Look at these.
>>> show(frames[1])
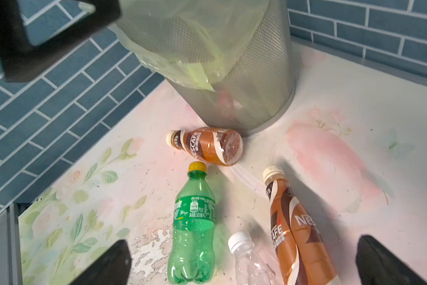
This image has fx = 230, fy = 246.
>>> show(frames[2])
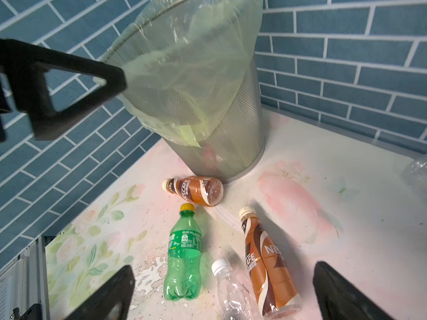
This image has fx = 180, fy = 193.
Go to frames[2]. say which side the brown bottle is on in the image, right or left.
right
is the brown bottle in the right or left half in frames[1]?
right
